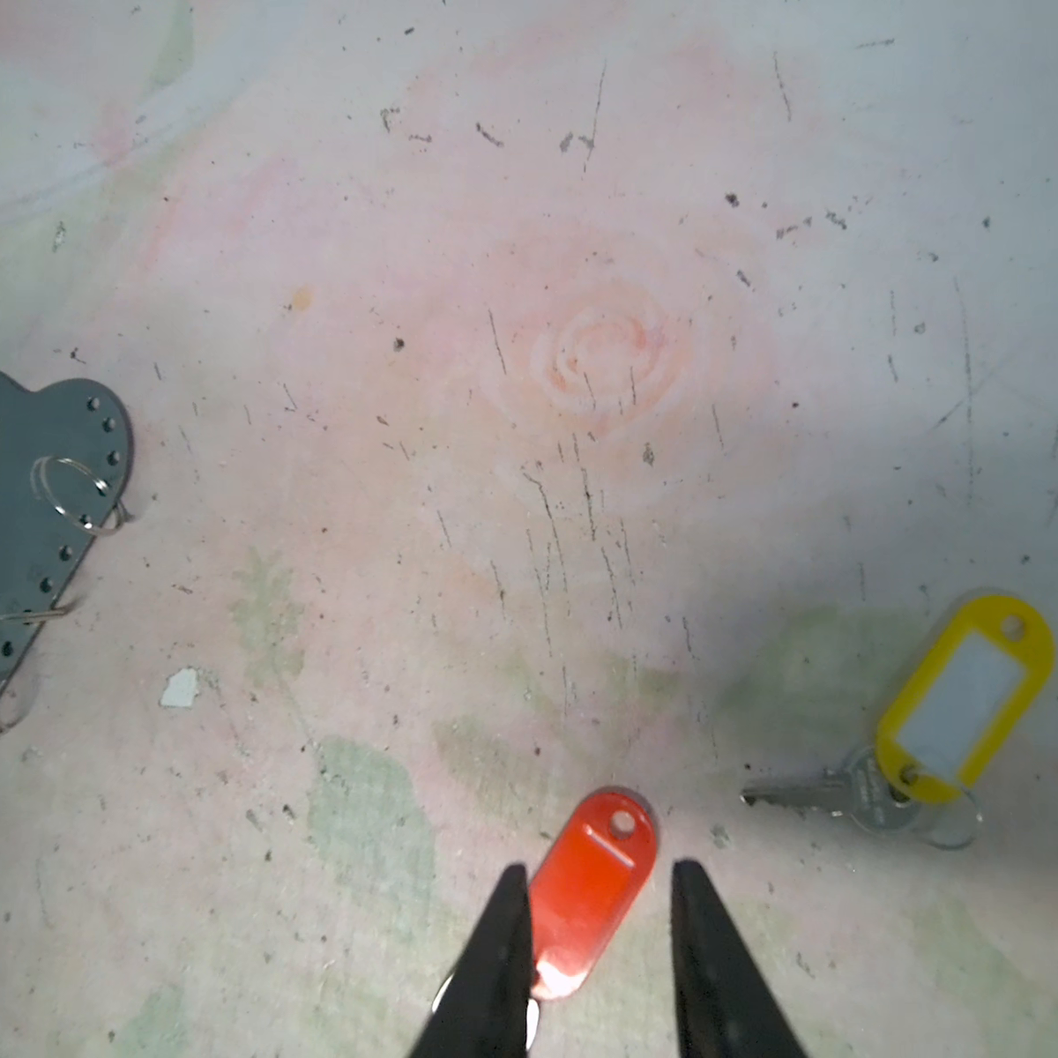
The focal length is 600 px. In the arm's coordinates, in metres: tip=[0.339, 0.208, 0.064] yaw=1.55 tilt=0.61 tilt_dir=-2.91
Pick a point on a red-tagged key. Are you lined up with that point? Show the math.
Red-tagged key: pixel (600, 861)
Where the gripper would land if lowered vertically: (624, 804)
Offset right in the picture ≈ -0.006 m
Offset up in the picture ≈ -0.012 m
Picture right, in the arm's axes = (cos(yaw), sin(yaw)) = (cos(1.55), sin(1.55)) = (0.021, 1.000)
Picture up, in the arm's axes = (-sin(yaw), cos(yaw)) = (-1.000, 0.021)
Move = offset right × picture right + offset up × picture up = -0.006 × (0.021, 1.000) + (-0.012) × (-1.000, 0.021) = (0.012, -0.006) m
Goal = tip + move = (0.339, 0.208) + (0.012, -0.006) = (0.351, 0.202) m
Distance to move = √(0.012² + (-0.006)²) = 0.013 m
Lined up (within 0.02 m)? 0.013 < 0.02, so yes
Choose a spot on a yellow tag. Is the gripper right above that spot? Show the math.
Yellow tag: pixel (982, 674)
Where the gripper would land if lowered vertically: (624, 804)
Offset right in the picture ≈ 0.082 m
Offset up in the picture ≈ 0.030 m
Picture right, in the arm's axes = (cos(yaw), sin(yaw)) = (cos(1.55), sin(1.55)) = (0.021, 1.000)
Picture up, in the arm's axes = (-sin(yaw), cos(yaw)) = (-1.000, 0.021)
Move = offset right × picture right + offset up × picture up = 0.082 × (0.021, 1.000) + 0.030 × (-1.000, 0.021) = (-0.028, 0.083) m
Goal = tip + move = (0.339, 0.208) + (-0.028, 0.083) = (0.311, 0.291) m
Distance to move = √((-0.028)² + 0.083²) = 0.088 m
Lined up (within 0.02 m)? 0.088 ≥ 0.02, so no
